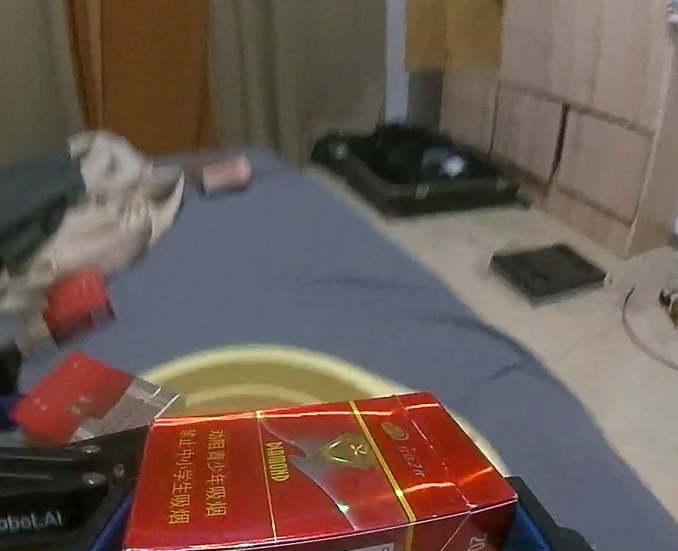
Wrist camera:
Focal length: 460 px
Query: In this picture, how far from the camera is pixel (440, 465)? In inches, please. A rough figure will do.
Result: approximately 4 in
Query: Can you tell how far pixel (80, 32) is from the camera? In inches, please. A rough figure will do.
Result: approximately 45 in
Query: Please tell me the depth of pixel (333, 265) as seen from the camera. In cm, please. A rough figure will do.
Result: approximately 36 cm
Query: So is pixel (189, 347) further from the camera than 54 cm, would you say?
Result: no
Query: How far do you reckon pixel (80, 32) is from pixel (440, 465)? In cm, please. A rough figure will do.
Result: approximately 157 cm
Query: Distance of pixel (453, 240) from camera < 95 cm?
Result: no
